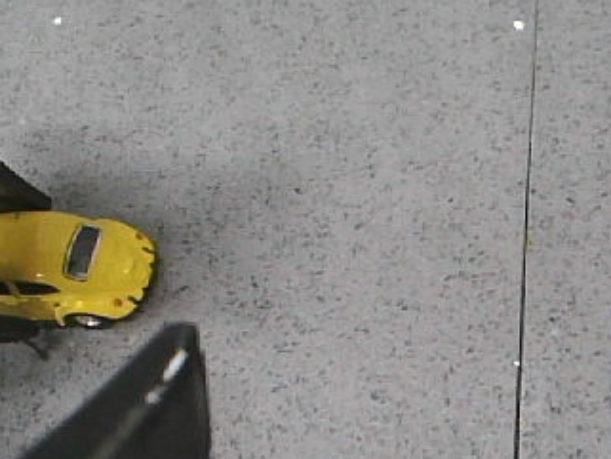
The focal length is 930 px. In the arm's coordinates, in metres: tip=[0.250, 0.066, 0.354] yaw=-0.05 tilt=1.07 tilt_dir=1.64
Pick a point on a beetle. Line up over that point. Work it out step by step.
Beetle: pixel (37, 267)
Spot straight below the gripper: below the image
Gap right in the image: about -0.205 m
Gap up in the image: about 0.158 m
Image right, in the arm's axes = (cos(yaw), sin(yaw)) = (cos(-0.05), sin(-0.05)) = (0.999, -0.050)
Image up, in the arm's axes = (-sin(yaw), cos(yaw)) = (0.050, 0.999)
Move = gap right * image right + gap up * image up = -0.205 * (0.999, -0.050) + 0.158 * (0.050, 0.999) = (-0.197, 0.168) m
Goal = tip + move = (0.250, 0.066) + (-0.197, 0.168) = (0.053, 0.234) m
Distance to move = sqrt((-0.197)^2 + 0.168^2) = 0.259 m
Lined up before the move (within 0.02 m)? 0.259 >= 0.02, so no
